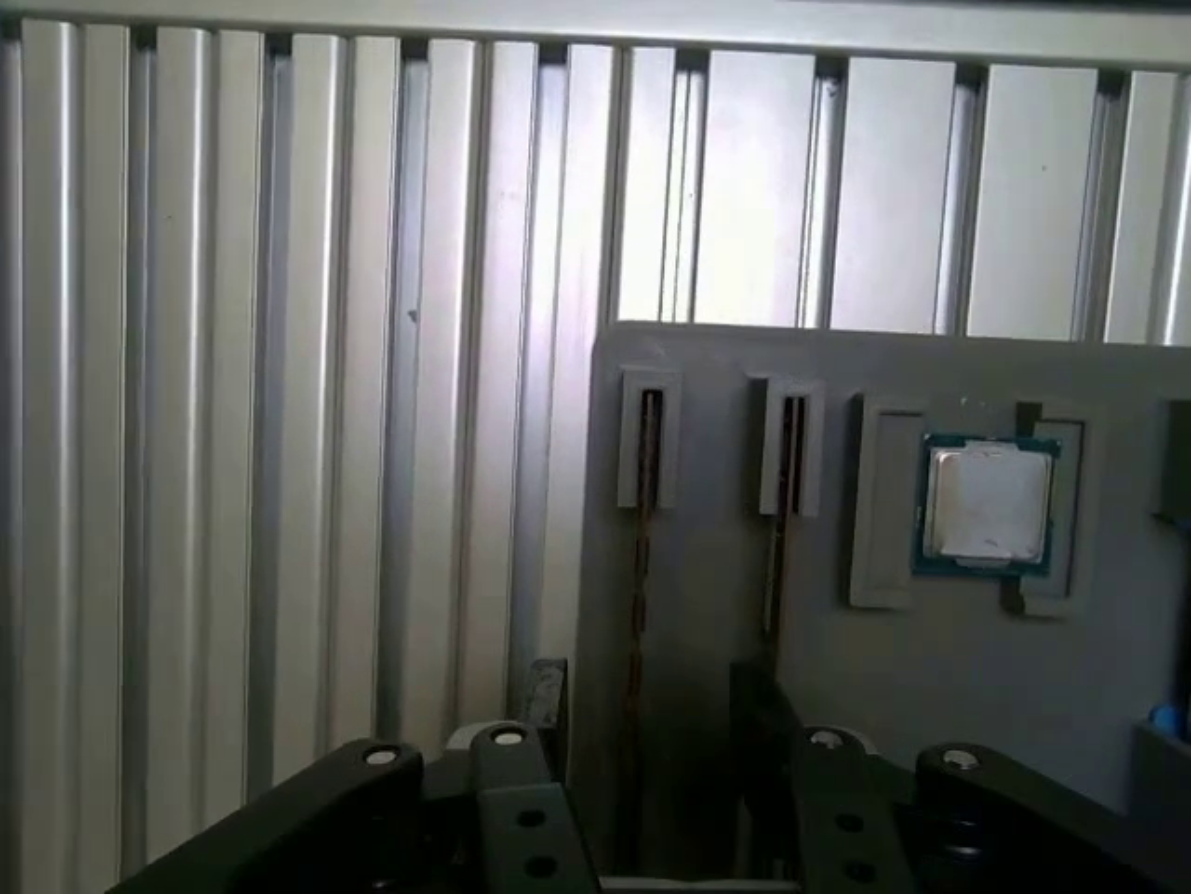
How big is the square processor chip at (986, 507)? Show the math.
Actual span ≈ 3.6 cm
Edges: (983, 574), (990, 440)
Apparent span = sqrt((990 - 983)^2 + (574 - 440)^2) = 134 px
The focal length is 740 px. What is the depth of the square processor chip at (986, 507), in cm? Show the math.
Distance = focal length * actual span / apparent span = 740 * 3.6 / 134 = 19.9 cm
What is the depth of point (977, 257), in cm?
20.2
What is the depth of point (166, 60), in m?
0.208
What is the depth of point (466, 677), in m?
0.216
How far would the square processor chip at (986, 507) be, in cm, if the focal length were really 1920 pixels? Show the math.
Distance = focal length * actual span / apparent span = 1920 * 3.6 / 134 = 51.6 cm
